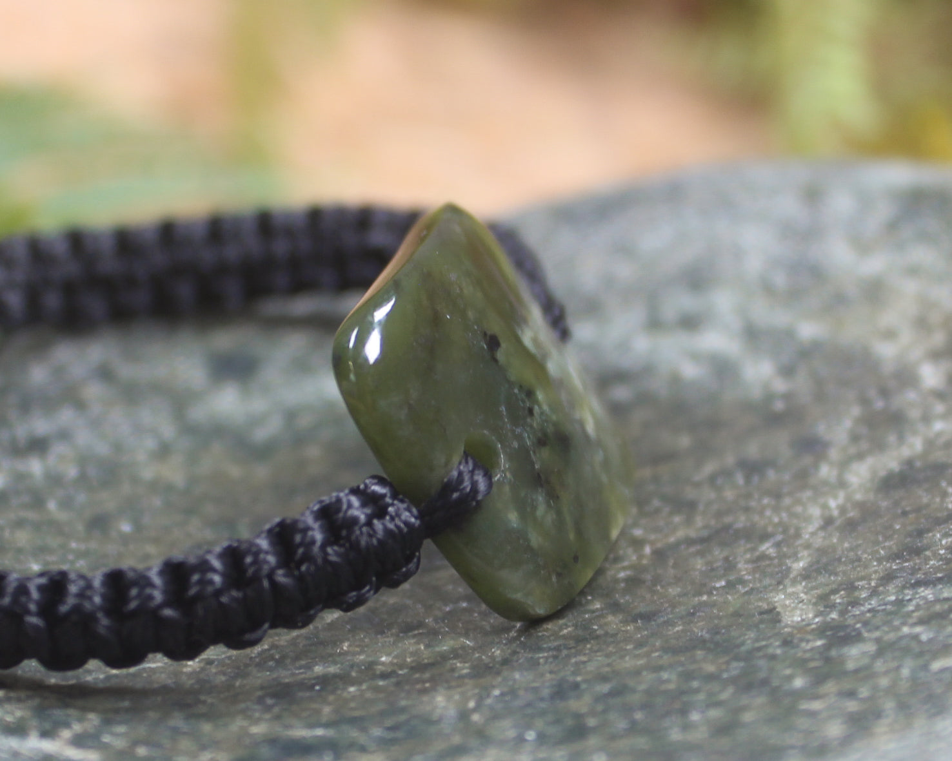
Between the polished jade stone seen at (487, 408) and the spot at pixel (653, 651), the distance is 1.8 cm.
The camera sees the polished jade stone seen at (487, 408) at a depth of 9.0 cm.
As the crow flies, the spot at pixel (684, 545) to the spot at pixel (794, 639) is 1.5 cm.
